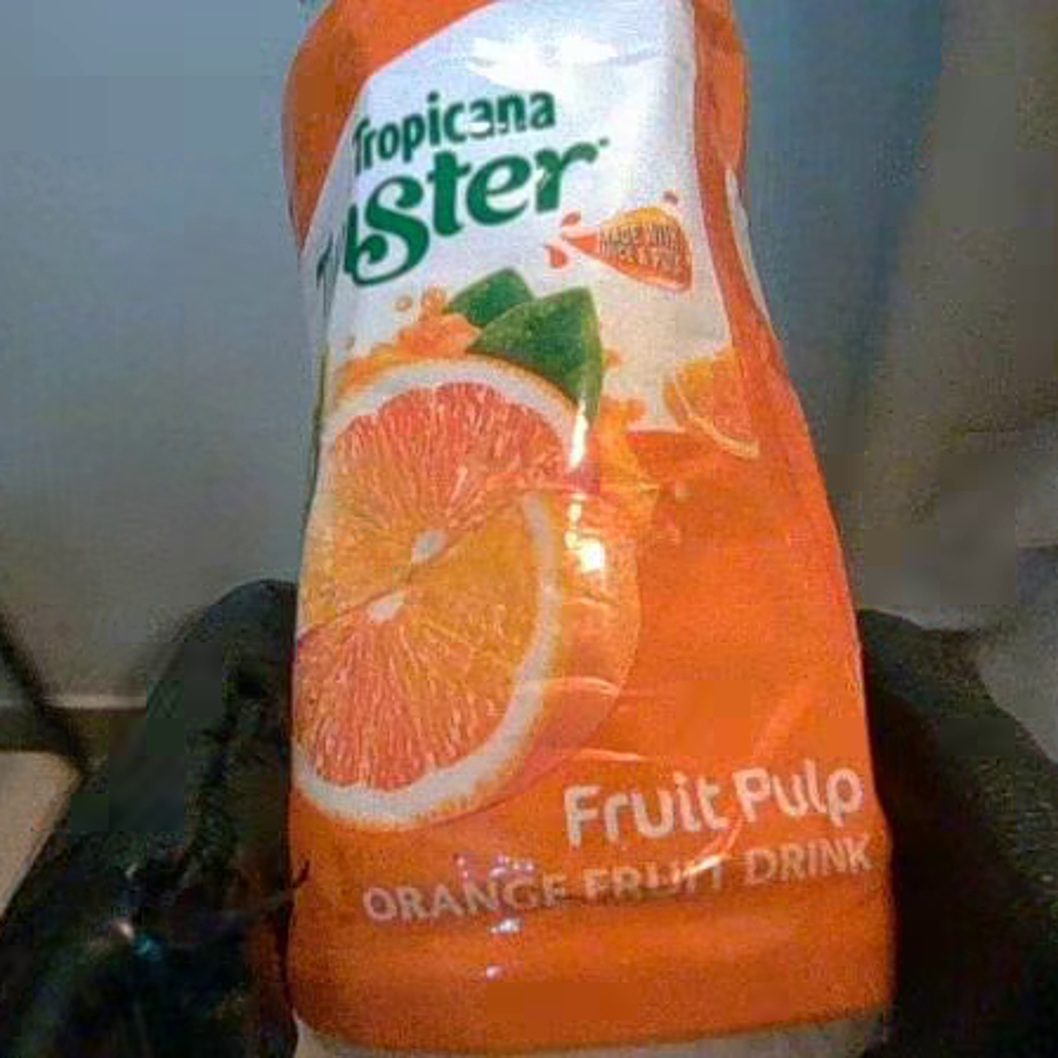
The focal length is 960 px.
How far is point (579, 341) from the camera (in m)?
0.074
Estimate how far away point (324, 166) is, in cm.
9.4
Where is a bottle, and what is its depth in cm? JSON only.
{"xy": [558, 544], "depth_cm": 6.8}
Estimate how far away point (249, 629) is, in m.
0.082
